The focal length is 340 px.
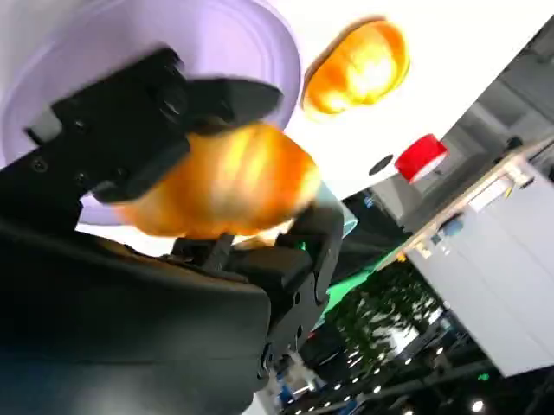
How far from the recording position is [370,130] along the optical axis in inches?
18.26

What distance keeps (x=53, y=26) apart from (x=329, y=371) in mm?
3157

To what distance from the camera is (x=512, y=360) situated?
2.22 metres

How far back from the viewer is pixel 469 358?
13.166 ft

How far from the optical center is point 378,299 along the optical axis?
399.9cm

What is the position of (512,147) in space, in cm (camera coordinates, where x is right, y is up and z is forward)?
(114.6, 30.8, 164.2)

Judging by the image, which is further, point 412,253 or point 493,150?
point 412,253

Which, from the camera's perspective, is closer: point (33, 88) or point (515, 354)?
point (33, 88)

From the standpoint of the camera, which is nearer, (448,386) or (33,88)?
(33,88)

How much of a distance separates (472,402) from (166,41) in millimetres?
4927

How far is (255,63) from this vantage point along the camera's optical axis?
0.23m

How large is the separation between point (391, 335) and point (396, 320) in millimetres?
184

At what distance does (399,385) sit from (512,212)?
3.33 metres

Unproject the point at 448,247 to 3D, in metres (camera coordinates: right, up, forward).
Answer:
(1.171, -0.258, 2.308)

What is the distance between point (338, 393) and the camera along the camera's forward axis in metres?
4.54

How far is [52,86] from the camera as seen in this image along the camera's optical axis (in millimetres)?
173

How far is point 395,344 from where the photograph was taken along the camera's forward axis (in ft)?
13.06

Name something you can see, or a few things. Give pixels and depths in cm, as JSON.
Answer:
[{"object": "plate", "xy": [217, 44], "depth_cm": 20.4}]
